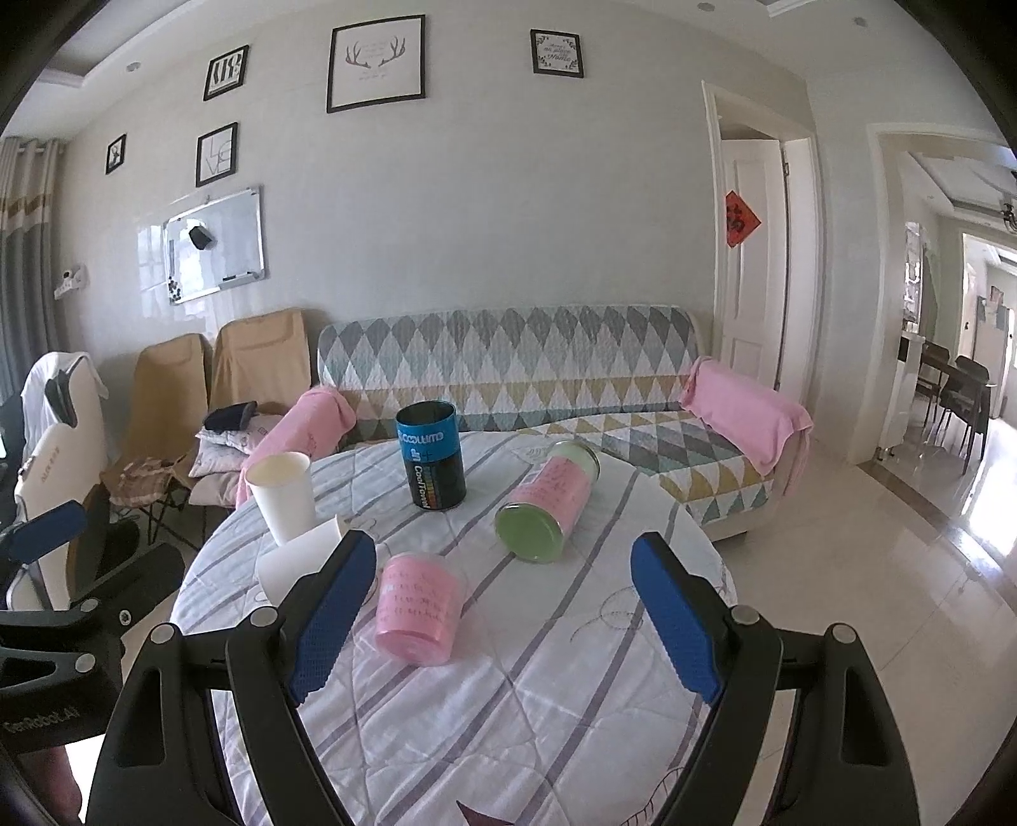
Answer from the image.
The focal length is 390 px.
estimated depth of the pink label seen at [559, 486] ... 352 mm
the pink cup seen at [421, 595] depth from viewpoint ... 250 mm
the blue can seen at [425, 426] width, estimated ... 60 mm
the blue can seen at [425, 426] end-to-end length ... 121 mm
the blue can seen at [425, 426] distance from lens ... 380 mm
